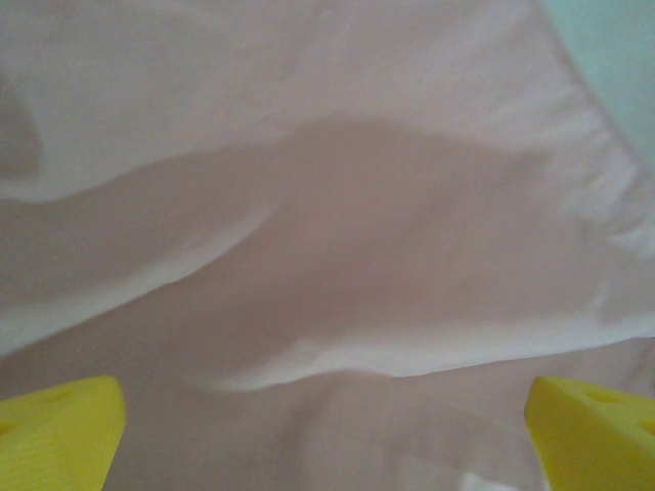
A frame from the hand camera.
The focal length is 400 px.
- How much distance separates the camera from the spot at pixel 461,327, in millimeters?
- 214mm
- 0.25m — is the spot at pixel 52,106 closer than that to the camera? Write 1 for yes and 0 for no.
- 1
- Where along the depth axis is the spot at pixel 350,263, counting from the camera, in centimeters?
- 17.0cm
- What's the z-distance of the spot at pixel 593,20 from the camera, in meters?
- 0.272m
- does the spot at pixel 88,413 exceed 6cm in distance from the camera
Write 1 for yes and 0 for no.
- 1
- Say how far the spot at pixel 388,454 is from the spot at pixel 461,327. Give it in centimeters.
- 7.4cm
